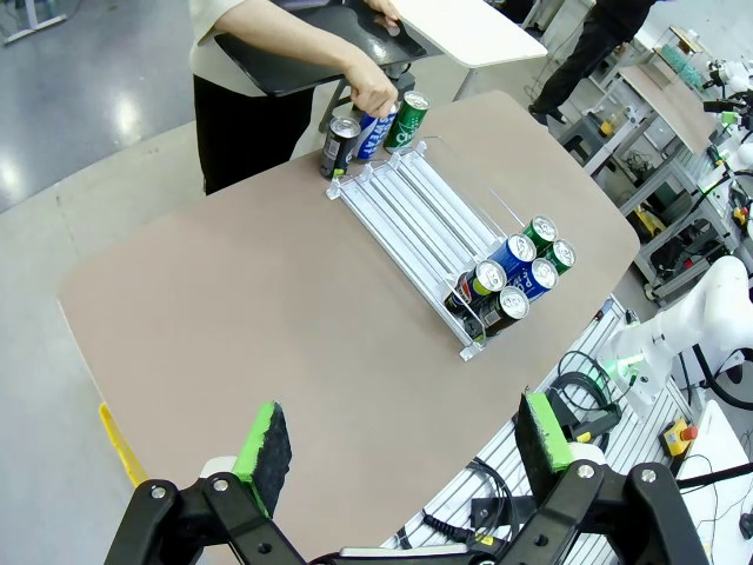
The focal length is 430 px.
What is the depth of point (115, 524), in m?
1.029
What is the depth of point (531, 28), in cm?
391.3
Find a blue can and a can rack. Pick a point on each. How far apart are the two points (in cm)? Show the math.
Blue can: pixel (537, 279), depth ≈ 61.3 cm
Can rack: pixel (425, 223), depth ≈ 77.1 cm
Difference in the image plane ≈ 18.6 cm
Depth difference = 77.1 - 61.3 = 15.8 cm
Distance = sqrt(difference in the image plane^2 + depth difference^2) = sqrt(18.6^2 + 15.8^2) = 24.4 cm
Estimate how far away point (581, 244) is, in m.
0.902
